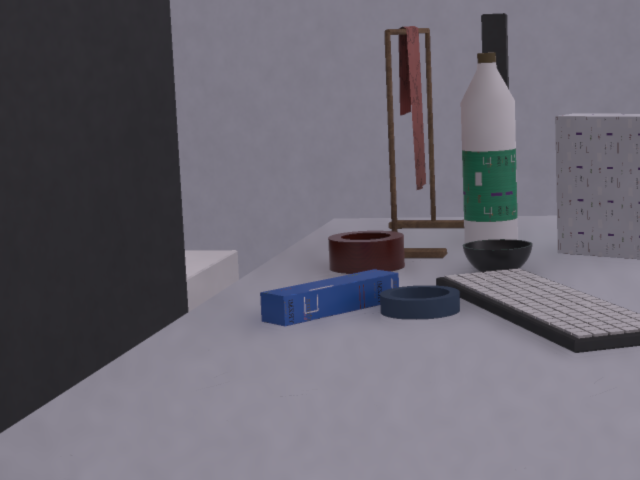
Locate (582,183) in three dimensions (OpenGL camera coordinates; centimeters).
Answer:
(39.9, 8.6, -207.0)

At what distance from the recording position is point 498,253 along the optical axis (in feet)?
6.308

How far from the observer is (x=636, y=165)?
2.009 metres

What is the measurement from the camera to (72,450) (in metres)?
1.199

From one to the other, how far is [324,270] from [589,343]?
0.655 m

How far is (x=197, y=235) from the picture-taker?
5.783 m

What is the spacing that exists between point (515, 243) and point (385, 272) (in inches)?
11.48

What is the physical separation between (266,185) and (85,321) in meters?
3.298

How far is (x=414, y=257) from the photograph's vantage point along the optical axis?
212.8 centimetres

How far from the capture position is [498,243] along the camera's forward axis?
201.6cm

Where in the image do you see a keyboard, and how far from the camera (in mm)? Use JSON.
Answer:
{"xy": [549, 309], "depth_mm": 1619}

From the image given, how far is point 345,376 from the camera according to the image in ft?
4.640

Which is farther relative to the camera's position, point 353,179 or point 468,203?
point 353,179

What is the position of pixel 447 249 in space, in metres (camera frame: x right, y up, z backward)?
(0.206, -0.015, -2.201)

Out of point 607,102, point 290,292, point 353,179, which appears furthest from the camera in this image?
point 353,179

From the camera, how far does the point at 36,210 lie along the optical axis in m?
2.060

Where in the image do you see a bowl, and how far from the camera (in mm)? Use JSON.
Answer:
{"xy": [497, 254], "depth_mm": 1923}

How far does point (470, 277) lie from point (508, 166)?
0.403 m

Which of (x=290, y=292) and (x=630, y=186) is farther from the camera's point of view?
(x=630, y=186)
